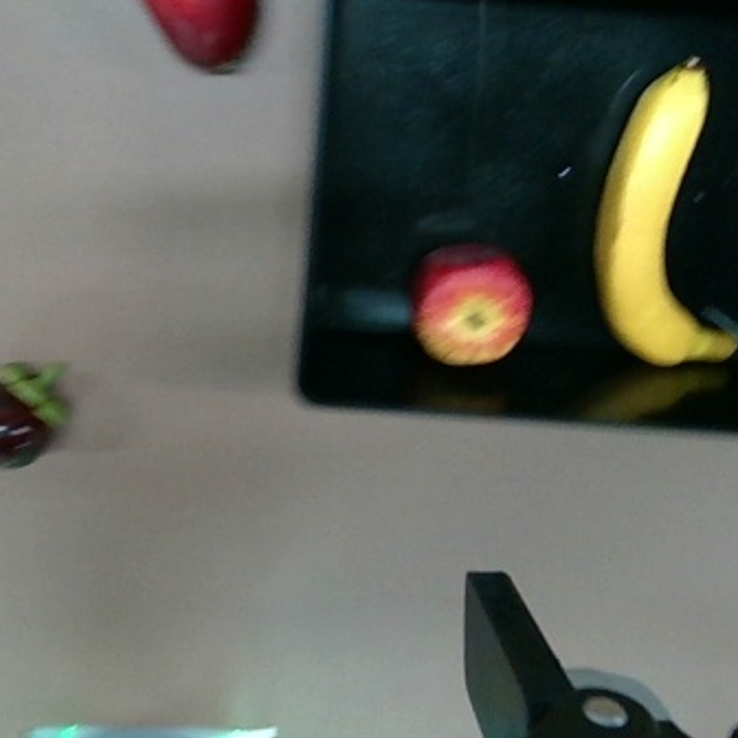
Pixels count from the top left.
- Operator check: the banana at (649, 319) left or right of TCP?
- Right
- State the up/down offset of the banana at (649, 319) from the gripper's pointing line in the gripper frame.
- 0.1 in up
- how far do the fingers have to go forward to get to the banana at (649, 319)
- Approx. 14.0 in
